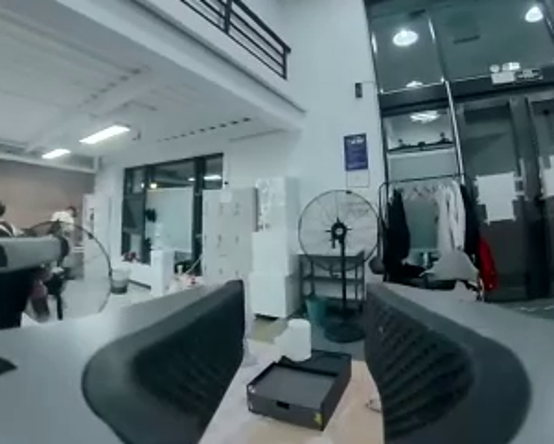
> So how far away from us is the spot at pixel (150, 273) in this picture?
17.1 ft
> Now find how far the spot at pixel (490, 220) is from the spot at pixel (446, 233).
2.6 ft
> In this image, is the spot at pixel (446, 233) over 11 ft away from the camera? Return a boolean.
false
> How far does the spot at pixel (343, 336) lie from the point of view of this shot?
8.9 ft
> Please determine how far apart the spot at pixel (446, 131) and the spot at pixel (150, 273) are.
17.8 ft
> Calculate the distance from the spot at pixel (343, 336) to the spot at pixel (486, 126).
9.5 ft
